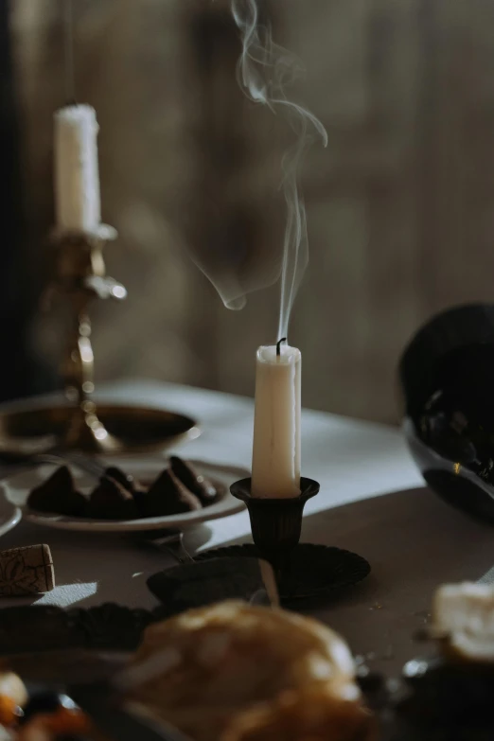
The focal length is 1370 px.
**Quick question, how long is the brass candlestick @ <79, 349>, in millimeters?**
Around 152 mm long.

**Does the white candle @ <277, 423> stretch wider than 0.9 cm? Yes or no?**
Yes

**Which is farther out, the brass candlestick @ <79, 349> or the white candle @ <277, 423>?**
The brass candlestick is deeper.

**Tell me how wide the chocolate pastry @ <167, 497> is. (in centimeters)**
Best guess: 2.9 cm.

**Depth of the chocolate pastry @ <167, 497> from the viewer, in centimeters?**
Around 74.2 cm.

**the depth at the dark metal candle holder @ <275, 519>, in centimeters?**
About 66.2 cm from the camera.

